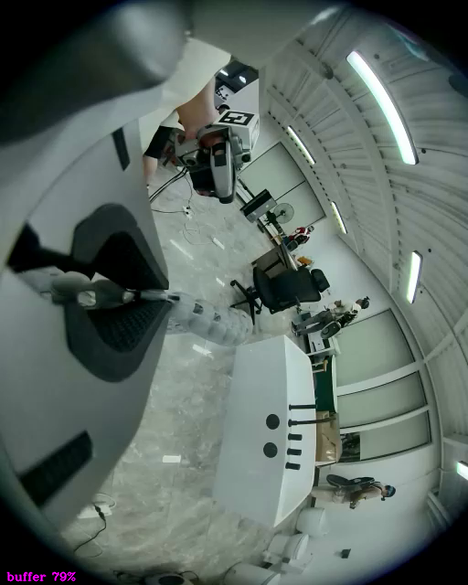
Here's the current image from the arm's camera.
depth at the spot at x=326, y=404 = 1.95 m.
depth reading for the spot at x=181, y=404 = 0.77 m.
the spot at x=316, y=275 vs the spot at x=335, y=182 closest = The spot at x=316, y=275.
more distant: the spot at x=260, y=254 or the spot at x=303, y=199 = The spot at x=303, y=199.
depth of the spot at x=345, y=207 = 3.08 m.
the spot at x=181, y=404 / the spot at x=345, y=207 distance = 5.49 m.
